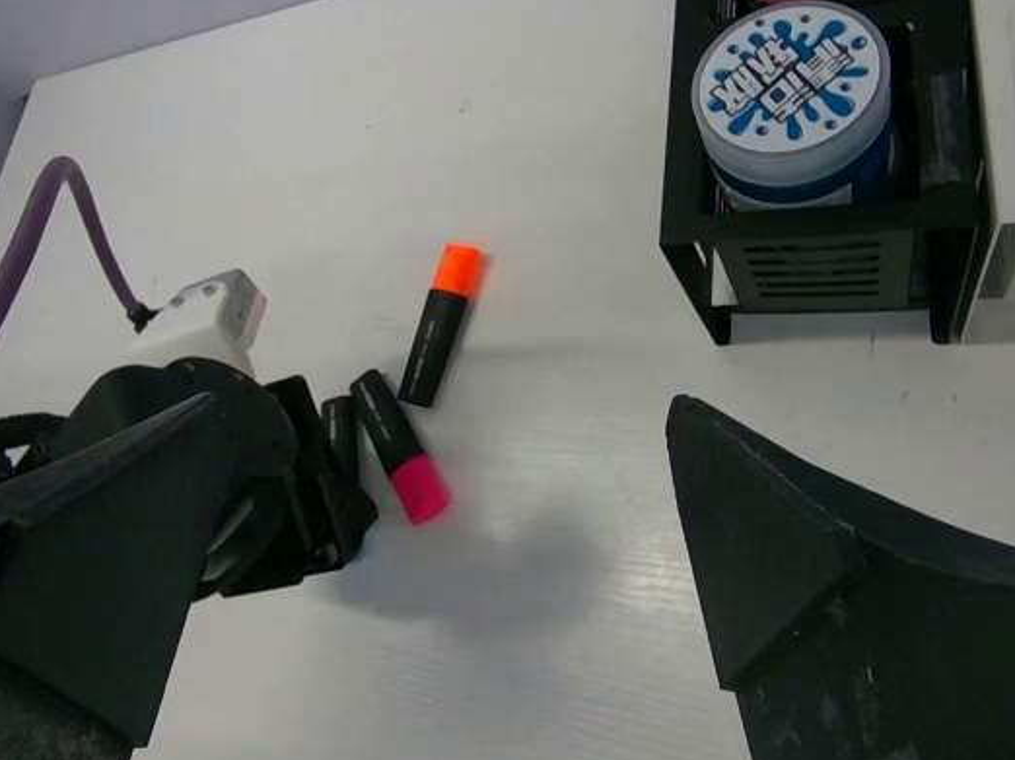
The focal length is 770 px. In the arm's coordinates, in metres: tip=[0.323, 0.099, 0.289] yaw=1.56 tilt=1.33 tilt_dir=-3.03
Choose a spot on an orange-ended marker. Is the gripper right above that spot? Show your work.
Orange-ended marker: at (442, 323)
Going straight down, the gripper lands at: (724, 564)
Error right in the picture ≈ -0.148 m
Error up in the picture ≈ 0.147 m
Picture right, in the arm's axes = (cos(yaw), sin(yaw)) = (cos(1.56), sin(1.56)) = (0.011, 1.000)
Picture up, in the arm's axes = (-sin(yaw), cos(yaw)) = (-1.000, 0.011)
Move = error right * picture right + error up * picture up = -0.148 * (0.011, 1.000) + 0.147 * (-1.000, 0.011) = (-0.149, -0.146) m
New position = tip + move = (0.323, 0.099) + (-0.149, -0.146) = (0.174, -0.047) m
Distance to move = sqrt((-0.149)^2 + (-0.146)^2) = 0.209 m
Lined up (within 0.02 m)? 0.209 >= 0.02, so no
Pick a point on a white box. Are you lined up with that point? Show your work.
White box: at (1014, 292)
Going straight down, the gripper lands at: (724, 564)
Error right in the picture ≈ 0.138 m
Error up in the picture ≈ 0.094 m
Picture right, in the arm's axes = (cos(yaw), sin(yaw)) = (cos(1.56), sin(1.56)) = (0.011, 1.000)
Picture up, in the arm's axes = (-sin(yaw), cos(yaw)) = (-1.000, 0.011)
Move = error right * picture right + error up * picture up = 0.138 * (0.011, 1.000) + 0.094 * (-1.000, 0.011) = (-0.092, 0.139) m
New position = tip + move = (0.323, 0.099) + (-0.092, 0.139) = (0.231, 0.238) m
Distance to move = sqrt((-0.092)^2 + 0.139^2) = 0.167 m
Lined up (within 0.02 m)? 0.167 >= 0.02, so no
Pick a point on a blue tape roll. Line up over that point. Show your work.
Blue tape roll: at (794, 76)
Going straight down, the gripper lands at: (724, 564)
Error right in the picture ≈ 0.074 m
Error up in the picture ≈ 0.137 m
Picture right, in the arm's axes = (cos(yaw), sin(yaw)) = (cos(1.56), sin(1.56)) = (0.011, 1.000)
Picture up, in the arm's axes = (-sin(yaw), cos(yaw)) = (-1.000, 0.011)
Move = error right * picture right + error up * picture up = 0.074 * (0.011, 1.000) + 0.137 * (-1.000, 0.011) = (-0.136, 0.076) m
New position = tip + move = (0.323, 0.099) + (-0.136, 0.076) = (0.187, 0.175) m
Distance to move = sqrt((-0.136)^2 + 0.076^2) = 0.156 m
Lined up before the move (within 0.02 m)? 0.156 >= 0.02, so no
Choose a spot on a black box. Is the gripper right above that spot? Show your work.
Black box: at (809, 271)
Going straight down, the gripper lands at: (724, 564)
Error right in the picture ≈ 0.064 m
Error up in the picture ≈ 0.107 m
Picture right, in the arm's axes = (cos(yaw), sin(yaw)) = (cos(1.56), sin(1.56)) = (0.011, 1.000)
Picture up, in the arm's axes = (-sin(yaw), cos(yaw)) = (-1.000, 0.011)
Move = error right * picture right + error up * picture up = 0.064 * (0.011, 1.000) + 0.107 * (-1.000, 0.011) = (-0.106, 0.065) m
New position = tip + move = (0.323, 0.099) + (-0.106, 0.065) = (0.217, 0.164) m
Distance to move = sqrt((-0.106)^2 + 0.065^2) = 0.124 m
Lined up (within 0.02 m)? 0.124 >= 0.02, so no
